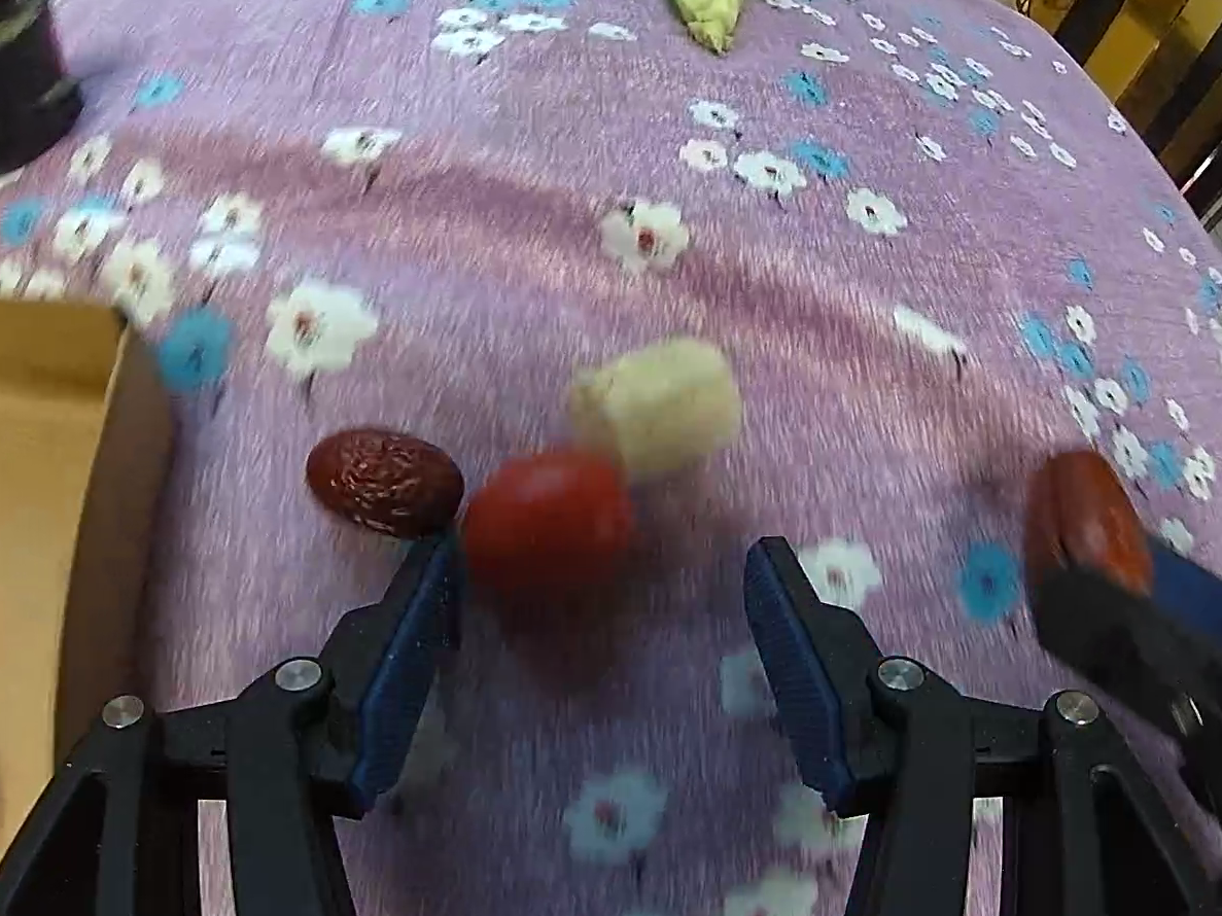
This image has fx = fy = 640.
Input: For grasp planning: is the width of the dark red tomato @ (548, 527) more than 0.85 inches?
Output: yes
Input: Up or down in the image: which way must the purple flowered cloth @ (405, 155) move to reach the dark red tomato @ (548, 527)?
Output: down
